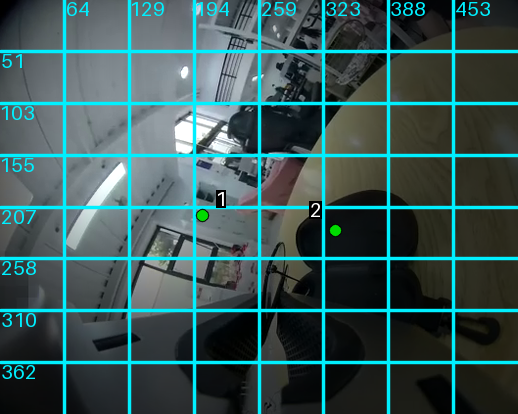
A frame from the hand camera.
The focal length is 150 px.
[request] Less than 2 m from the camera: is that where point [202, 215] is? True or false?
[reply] False
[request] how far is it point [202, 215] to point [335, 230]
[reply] Around 3.0 m
